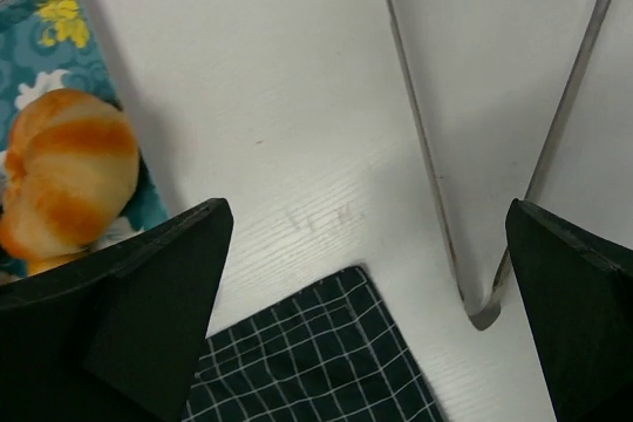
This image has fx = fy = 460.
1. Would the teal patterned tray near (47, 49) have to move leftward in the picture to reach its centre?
No.
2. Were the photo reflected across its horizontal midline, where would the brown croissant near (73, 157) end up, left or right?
Left.
